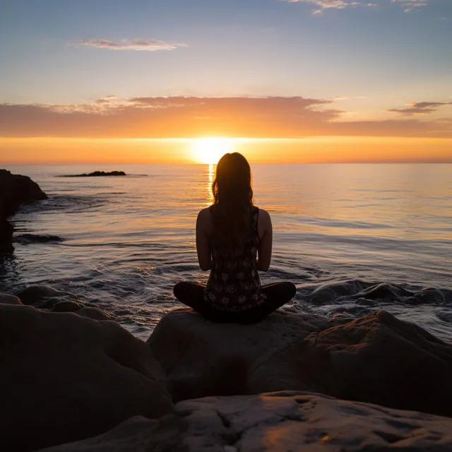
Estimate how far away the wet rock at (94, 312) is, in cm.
423.0
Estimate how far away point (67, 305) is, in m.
4.723
